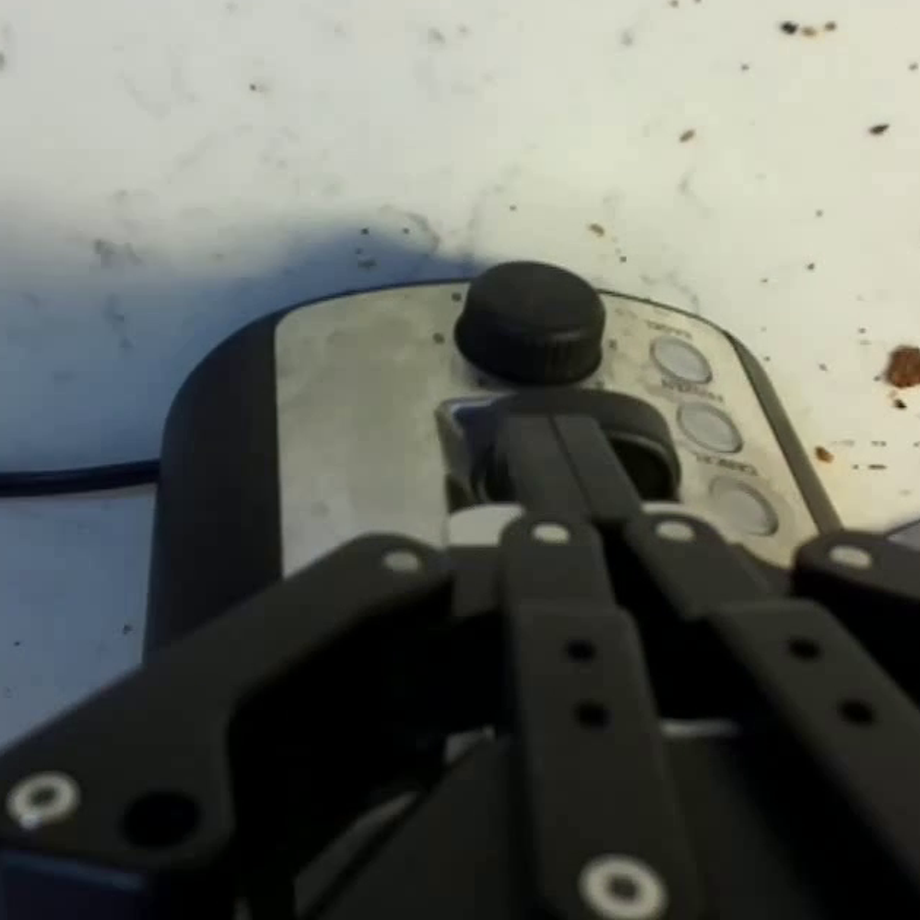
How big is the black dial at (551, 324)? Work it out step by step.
Physical span ~ 2.6 cm
Edges: (460, 316), (601, 329)
Span in the image = sqrt((601 - 460)**2 + (329 - 316)**2) = 142 px
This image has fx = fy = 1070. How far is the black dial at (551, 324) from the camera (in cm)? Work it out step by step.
Distance from the camera = focal length * physical span / span in the image = 1070 * 2.6 / 142 = 19.6 cm
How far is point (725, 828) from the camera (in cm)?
7.0
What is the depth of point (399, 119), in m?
0.219
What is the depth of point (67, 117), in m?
0.216
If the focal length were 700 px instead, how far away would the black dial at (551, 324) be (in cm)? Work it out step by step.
Distance from the camera = focal length * physical span / span in the image = 700 * 2.6 / 142 = 12.8 cm
